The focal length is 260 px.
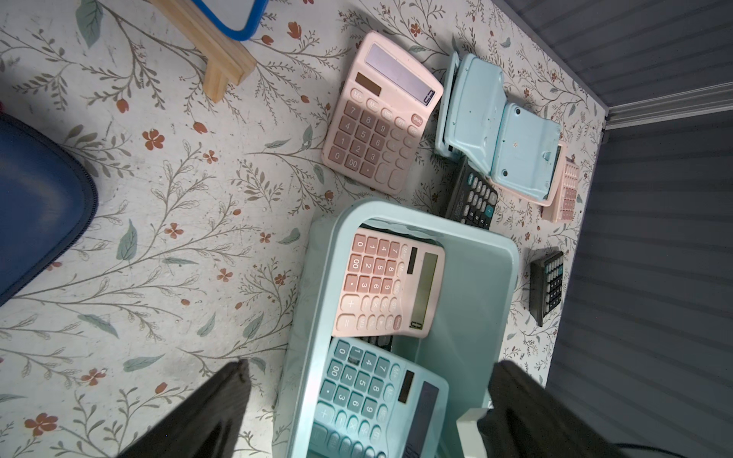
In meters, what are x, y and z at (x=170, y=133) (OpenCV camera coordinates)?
(-0.181, -0.083, 0.239)

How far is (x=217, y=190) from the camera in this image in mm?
262

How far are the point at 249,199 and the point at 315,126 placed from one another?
10.8 cm

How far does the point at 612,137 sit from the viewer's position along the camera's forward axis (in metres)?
0.669

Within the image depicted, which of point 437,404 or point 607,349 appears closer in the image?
point 437,404

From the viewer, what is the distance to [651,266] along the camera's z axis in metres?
0.569

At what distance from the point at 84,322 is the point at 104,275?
0.135 ft

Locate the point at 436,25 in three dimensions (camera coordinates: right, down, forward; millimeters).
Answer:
(100, -267, 361)

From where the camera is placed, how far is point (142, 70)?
22.5 cm

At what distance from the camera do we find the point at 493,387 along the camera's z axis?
0.094m

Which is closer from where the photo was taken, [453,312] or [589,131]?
[453,312]

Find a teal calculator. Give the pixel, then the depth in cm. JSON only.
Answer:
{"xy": [368, 393], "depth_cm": 29.0}

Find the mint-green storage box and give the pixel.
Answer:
(314, 302)

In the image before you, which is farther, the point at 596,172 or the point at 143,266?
the point at 596,172

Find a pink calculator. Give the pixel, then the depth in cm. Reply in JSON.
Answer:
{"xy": [386, 282], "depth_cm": 30.9}

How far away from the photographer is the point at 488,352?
0.930 feet

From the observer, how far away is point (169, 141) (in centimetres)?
23.9

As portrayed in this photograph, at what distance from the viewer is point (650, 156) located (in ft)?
1.974

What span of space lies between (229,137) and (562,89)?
0.620 meters

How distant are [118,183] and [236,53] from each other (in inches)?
6.06
